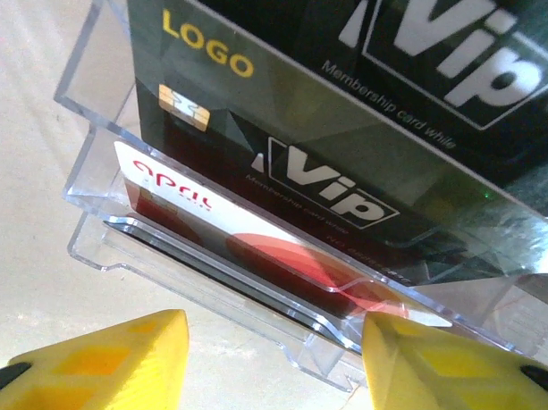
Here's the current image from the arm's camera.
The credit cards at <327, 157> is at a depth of 7 cm.
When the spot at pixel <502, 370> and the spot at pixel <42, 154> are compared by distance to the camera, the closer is the spot at pixel <502, 370>.
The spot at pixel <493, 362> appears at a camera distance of 7 cm.
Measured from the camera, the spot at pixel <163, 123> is 7 cm away.
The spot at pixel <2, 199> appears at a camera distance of 14 cm.
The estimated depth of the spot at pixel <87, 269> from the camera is 15 cm.
